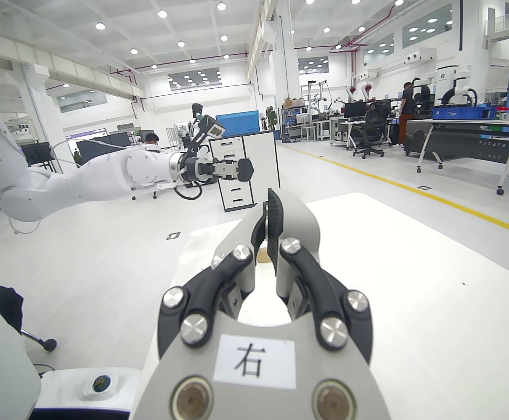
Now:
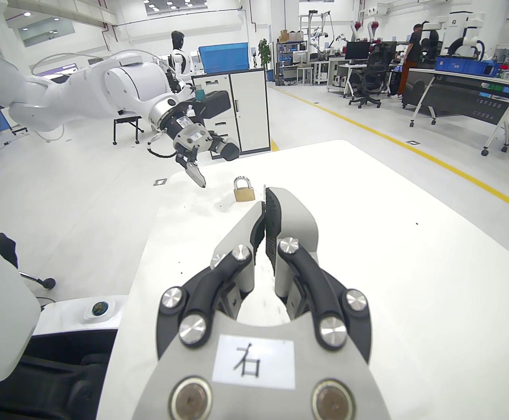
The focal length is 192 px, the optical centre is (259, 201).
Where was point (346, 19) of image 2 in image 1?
[341, 85]
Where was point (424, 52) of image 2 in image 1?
[418, 105]
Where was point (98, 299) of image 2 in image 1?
[99, 372]
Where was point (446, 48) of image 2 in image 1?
[439, 99]
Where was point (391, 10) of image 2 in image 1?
[380, 73]
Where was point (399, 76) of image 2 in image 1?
[397, 127]
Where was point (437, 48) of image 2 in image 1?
[430, 100]
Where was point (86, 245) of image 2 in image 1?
[93, 303]
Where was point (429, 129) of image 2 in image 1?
[437, 174]
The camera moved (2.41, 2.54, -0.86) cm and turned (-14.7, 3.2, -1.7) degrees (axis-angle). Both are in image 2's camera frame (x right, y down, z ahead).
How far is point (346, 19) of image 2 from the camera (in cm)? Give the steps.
Match in image 1: (341, 85)
Lens distortion: too large to triangulate
Depth by eye: about 539.9 cm
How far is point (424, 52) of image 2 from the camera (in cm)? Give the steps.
Match in image 1: (418, 105)
Lens distortion: too large to triangulate
Depth by eye: about 311.2 cm
